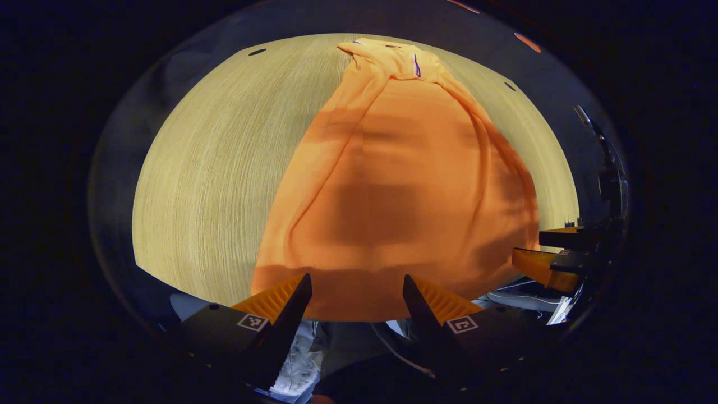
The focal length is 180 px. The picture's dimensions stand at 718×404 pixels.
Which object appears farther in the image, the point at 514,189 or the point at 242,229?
the point at 514,189

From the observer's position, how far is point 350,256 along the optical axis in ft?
0.54

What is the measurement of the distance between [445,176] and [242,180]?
0.771ft

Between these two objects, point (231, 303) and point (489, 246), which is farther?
point (489, 246)

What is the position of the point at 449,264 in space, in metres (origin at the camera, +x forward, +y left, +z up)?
(0.175, -0.100, -0.075)

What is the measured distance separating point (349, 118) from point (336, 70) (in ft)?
0.46

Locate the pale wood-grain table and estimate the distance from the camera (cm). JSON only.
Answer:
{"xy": [213, 168], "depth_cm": 16.3}

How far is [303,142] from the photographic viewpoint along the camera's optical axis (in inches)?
7.08

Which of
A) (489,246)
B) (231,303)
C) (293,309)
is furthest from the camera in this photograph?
(489,246)

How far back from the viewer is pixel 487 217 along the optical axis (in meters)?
0.19

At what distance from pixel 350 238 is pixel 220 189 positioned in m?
0.16

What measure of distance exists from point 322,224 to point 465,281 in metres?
0.18

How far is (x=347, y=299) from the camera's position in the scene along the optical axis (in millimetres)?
154

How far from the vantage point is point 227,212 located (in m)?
0.16

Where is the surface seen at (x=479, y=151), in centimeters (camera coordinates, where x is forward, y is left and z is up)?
(21.2, -17.8, 9.1)

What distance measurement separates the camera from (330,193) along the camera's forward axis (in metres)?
0.18

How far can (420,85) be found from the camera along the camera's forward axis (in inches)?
8.79

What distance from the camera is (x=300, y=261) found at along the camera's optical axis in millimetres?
157
